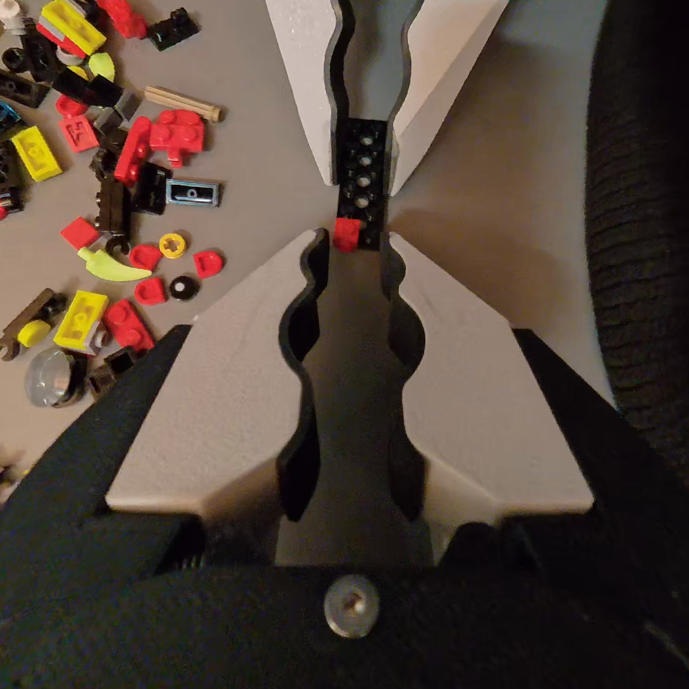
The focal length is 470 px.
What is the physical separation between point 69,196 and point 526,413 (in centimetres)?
14.7

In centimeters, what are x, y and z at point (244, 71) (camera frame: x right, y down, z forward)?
(-3.6, -9.9, 16.0)

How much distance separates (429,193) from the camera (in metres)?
0.164

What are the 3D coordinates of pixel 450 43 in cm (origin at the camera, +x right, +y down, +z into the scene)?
(2.8, -8.1, 11.6)

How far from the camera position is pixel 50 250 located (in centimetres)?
14.4

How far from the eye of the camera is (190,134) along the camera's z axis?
14.5 cm

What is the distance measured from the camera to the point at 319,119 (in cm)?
13.6

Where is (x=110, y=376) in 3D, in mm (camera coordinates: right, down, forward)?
(-66, 8, 140)

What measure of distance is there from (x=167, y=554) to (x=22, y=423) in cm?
10.1

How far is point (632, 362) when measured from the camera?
154mm

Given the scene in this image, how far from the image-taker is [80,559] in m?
0.063

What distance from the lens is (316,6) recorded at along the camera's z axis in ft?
0.385

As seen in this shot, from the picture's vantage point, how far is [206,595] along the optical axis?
0.182ft

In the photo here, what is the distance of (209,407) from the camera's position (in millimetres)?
81
